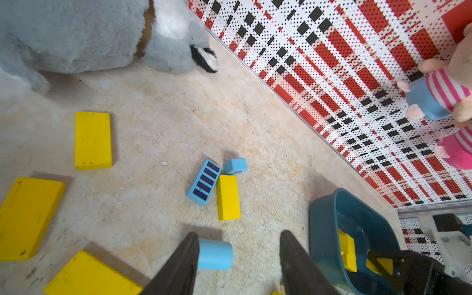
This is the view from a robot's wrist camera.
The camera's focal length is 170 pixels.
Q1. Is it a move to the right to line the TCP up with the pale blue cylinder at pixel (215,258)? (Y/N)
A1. N

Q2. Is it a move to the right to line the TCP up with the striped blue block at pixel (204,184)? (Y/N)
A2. N

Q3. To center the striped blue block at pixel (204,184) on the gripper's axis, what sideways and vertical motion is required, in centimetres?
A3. left 4.8 cm, down 6.4 cm

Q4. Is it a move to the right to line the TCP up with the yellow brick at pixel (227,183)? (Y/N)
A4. N

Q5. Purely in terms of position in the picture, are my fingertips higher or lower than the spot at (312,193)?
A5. lower

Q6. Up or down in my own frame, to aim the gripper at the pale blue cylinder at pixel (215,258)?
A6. down

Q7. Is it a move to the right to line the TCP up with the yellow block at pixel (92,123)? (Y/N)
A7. N

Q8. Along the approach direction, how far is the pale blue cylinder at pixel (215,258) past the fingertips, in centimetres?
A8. 5.4 cm

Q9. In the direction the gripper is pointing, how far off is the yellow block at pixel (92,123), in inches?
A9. 4.6 in

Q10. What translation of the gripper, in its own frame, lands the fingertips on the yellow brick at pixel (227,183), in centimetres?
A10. left 1.7 cm, down 7.5 cm, forward 14.0 cm

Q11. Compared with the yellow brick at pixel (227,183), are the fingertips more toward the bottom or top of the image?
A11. bottom

